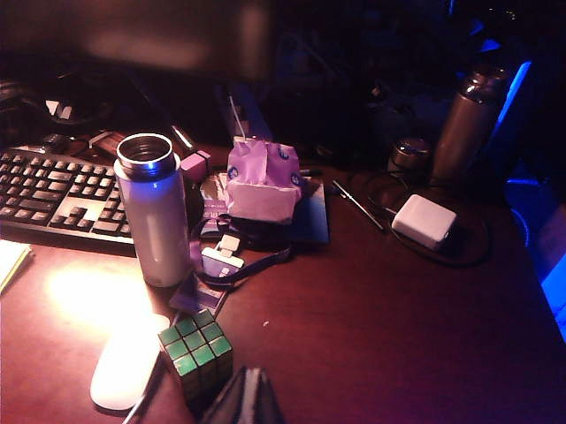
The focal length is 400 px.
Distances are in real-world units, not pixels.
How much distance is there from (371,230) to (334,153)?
0.186m

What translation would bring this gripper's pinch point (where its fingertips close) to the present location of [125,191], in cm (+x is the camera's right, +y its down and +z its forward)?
(-16.4, -6.1, 32.6)

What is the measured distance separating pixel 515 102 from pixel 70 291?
3.073 feet

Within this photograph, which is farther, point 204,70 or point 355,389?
point 204,70

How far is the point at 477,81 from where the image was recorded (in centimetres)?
60.9

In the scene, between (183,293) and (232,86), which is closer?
(183,293)

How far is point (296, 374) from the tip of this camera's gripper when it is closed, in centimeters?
39.1

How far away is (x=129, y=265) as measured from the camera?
549 mm

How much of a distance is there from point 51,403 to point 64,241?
230 mm

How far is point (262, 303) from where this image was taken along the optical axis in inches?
20.61

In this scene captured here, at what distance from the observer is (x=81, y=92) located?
2.531 feet

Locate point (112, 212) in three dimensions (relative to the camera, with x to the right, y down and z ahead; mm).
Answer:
(-256, -1, 580)

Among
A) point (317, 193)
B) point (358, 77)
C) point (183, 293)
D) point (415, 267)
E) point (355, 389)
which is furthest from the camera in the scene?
point (358, 77)

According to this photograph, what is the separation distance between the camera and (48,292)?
0.506 meters

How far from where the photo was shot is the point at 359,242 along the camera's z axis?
0.621 meters

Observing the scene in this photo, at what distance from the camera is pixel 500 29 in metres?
0.853

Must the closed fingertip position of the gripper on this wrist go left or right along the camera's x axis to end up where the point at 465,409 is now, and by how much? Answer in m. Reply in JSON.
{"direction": "right", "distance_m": 0.202}

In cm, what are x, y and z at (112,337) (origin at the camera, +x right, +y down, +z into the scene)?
(-20.1, 14.1, 45.6)

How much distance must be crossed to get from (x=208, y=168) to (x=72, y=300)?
297 millimetres

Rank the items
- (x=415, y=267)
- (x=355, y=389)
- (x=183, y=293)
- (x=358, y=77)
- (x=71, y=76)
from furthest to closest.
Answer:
1. (x=358, y=77)
2. (x=71, y=76)
3. (x=415, y=267)
4. (x=183, y=293)
5. (x=355, y=389)

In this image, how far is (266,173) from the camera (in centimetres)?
57.7

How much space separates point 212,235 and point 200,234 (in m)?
0.018

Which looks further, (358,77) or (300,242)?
(358,77)

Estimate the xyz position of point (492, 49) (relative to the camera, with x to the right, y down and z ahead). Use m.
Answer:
(0.432, -0.350, 0.865)

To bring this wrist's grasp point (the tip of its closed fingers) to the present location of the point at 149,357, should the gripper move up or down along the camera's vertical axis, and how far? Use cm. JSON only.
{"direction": "down", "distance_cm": 12.0}

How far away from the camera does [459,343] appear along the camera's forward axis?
50.6 cm

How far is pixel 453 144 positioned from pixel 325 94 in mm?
343
